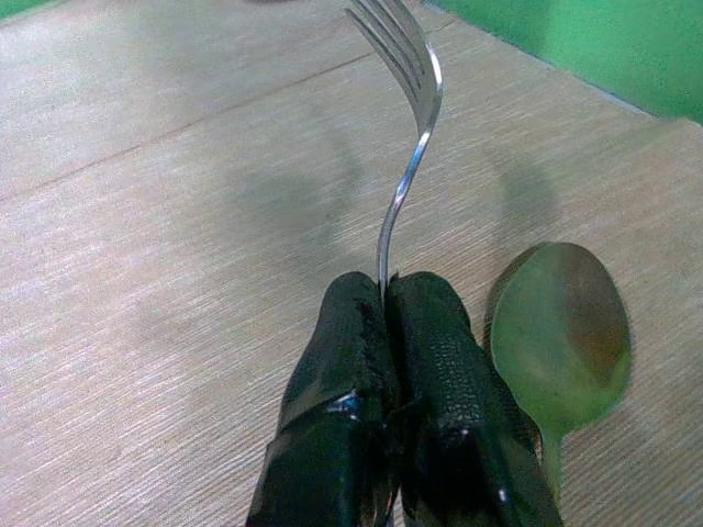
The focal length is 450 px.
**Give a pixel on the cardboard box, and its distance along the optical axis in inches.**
This photo doesn't show any cardboard box.

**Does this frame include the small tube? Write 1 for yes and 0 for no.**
0

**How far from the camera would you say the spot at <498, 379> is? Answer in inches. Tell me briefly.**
The depth at the spot at <498, 379> is 2.6 inches.

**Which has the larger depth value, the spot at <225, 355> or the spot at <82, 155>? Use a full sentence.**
Checking the spot at <225, 355> against the spot at <82, 155>, the farther from the camera turns out to be the spot at <82, 155>.

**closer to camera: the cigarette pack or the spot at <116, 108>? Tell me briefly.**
There isn't a cigarette pack in this view.

